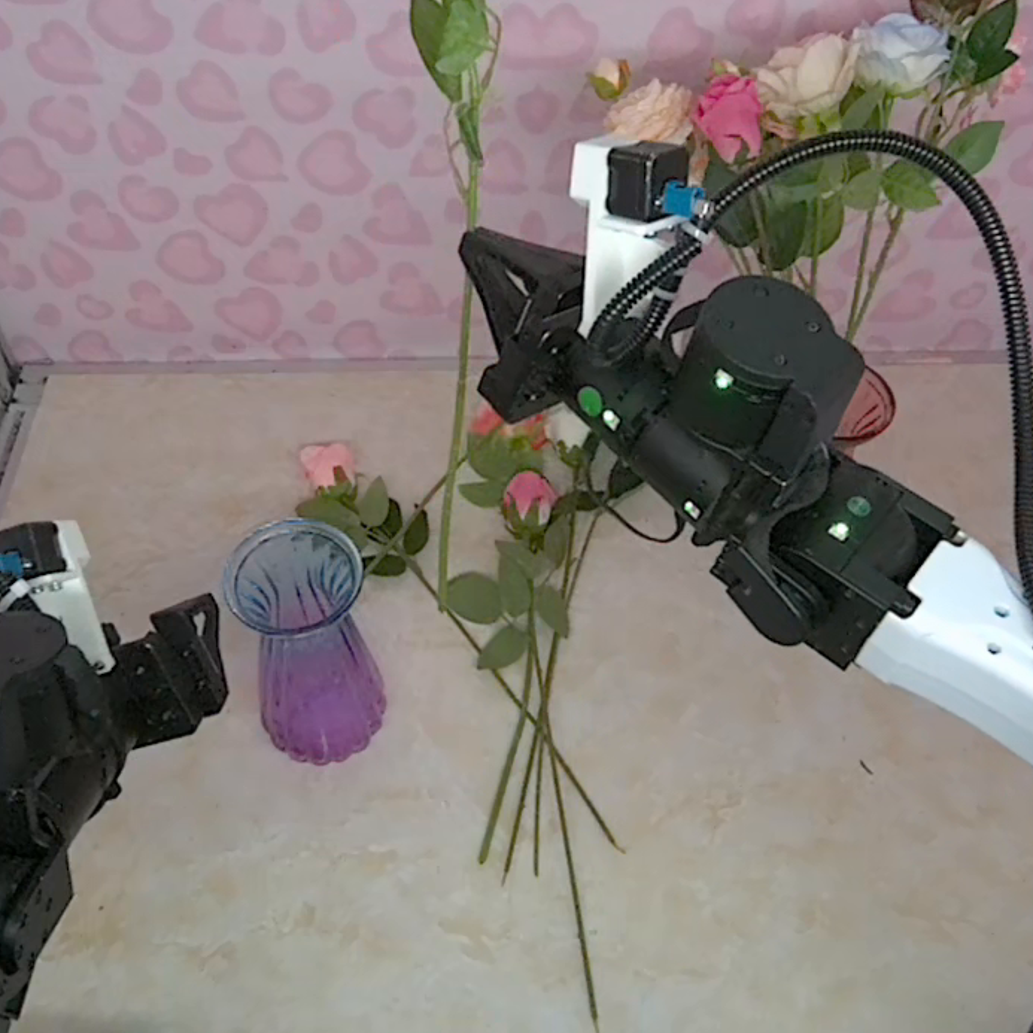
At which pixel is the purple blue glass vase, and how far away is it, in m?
(294, 582), 0.850 m
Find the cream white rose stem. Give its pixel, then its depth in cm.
(804, 79), 79.9 cm
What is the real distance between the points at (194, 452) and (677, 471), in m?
0.754
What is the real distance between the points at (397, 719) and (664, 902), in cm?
26.7
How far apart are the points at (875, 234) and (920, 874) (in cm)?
50.5
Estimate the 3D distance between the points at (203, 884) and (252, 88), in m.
0.688
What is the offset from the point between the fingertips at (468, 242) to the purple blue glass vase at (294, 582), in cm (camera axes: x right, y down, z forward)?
-13.4, 21.2, 23.8
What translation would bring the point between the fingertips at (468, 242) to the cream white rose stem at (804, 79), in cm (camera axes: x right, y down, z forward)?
23.9, -15.3, 18.8
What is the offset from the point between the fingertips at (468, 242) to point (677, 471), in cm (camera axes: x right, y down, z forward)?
9.9, 12.5, -8.8
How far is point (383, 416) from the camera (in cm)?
119.6
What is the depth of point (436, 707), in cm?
96.9
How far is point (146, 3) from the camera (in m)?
0.956
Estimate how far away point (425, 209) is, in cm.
111.7
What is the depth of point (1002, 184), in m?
1.105
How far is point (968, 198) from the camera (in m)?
0.505
